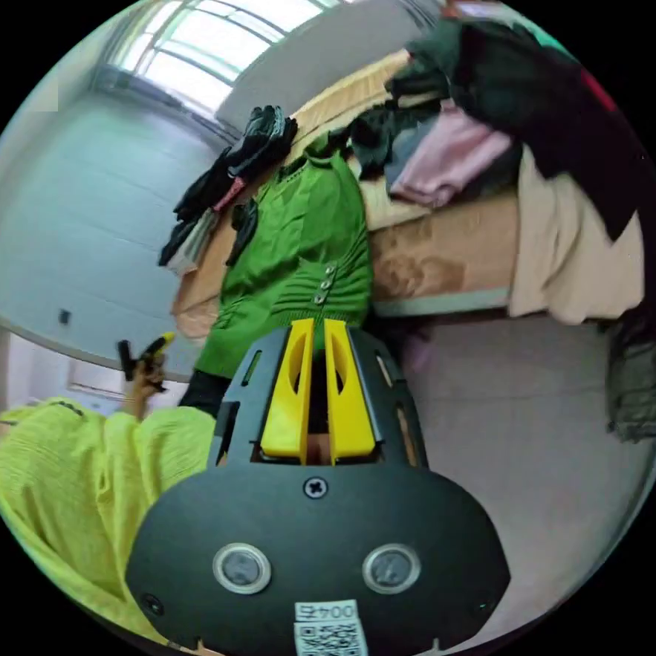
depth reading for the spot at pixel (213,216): 1211 mm
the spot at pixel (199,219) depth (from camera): 1152 mm
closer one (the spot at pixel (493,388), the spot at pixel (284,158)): the spot at pixel (493,388)
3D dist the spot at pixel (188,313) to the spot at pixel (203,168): 2453 mm
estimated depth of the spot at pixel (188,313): 1030 mm
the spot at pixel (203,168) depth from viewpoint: 1984 mm
